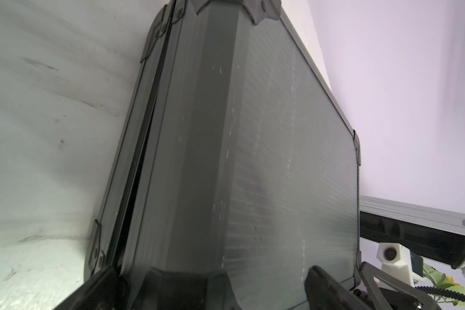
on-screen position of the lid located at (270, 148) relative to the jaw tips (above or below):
above
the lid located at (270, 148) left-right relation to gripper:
right
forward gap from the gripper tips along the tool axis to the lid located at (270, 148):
6.0 cm
